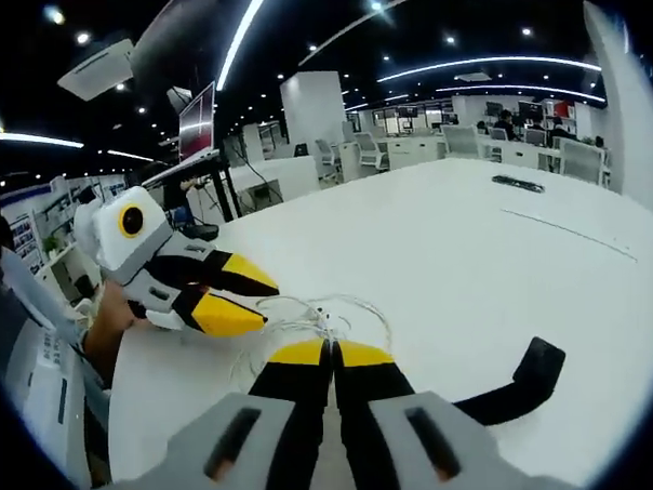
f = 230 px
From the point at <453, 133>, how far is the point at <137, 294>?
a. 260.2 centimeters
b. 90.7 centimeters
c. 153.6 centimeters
a.
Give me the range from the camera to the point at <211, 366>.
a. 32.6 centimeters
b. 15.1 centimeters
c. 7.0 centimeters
b.
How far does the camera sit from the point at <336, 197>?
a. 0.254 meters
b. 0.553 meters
b.
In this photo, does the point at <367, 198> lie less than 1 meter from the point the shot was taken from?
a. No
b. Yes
b.
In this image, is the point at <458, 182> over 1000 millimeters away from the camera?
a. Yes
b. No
b.
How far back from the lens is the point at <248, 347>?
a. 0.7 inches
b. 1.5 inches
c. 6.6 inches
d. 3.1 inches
c.
